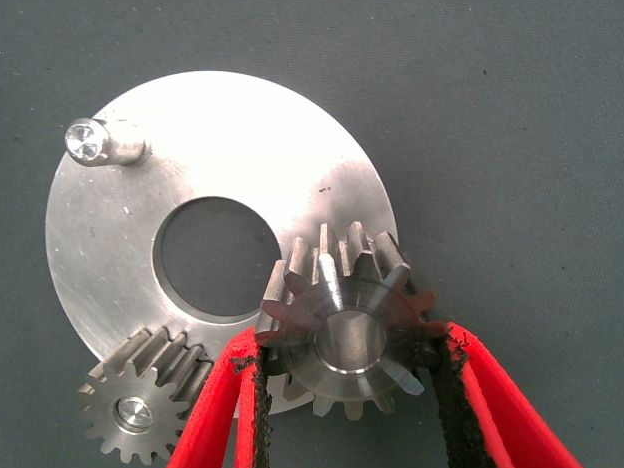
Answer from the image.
> Quick one: depth of the disc seen at 111,246? Answer in a sentence.
From where the picture was taken, the disc seen at 111,246 is about 14.4 cm away.
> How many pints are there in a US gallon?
There are eight US pints in a US gallon.
> Tell me how far into the scene point 403,289 sits, measured from the camera. Tell me briefly.
Point 403,289 is at a depth of 8.1 cm.
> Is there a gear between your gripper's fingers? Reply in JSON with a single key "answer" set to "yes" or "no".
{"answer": "yes"}
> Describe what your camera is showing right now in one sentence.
Red and black gripper fingers hold a metal gear over a round metal plate with a large central hole, which has a bare pin at the upper left and another gear at the lower left, all on a dark grey surface.
> distance camera point 541,313
Answer in a sentence.
From where the picture was taken, point 541,313 is about 14.5 cm away.
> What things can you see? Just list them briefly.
Two metal gears, a round metal plate with a pin, red and black gripper fingers, dark grey surface
